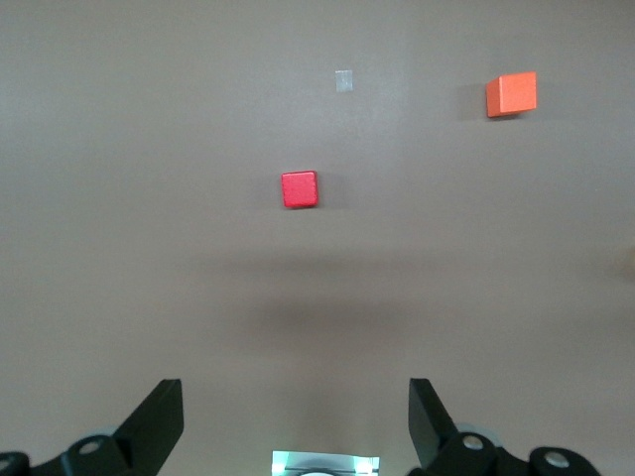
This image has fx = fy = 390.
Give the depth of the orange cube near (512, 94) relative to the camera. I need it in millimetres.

536 millimetres

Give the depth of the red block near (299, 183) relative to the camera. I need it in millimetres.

562 millimetres

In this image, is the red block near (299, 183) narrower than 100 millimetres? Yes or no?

yes

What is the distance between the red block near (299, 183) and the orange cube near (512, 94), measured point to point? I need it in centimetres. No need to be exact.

33 centimetres

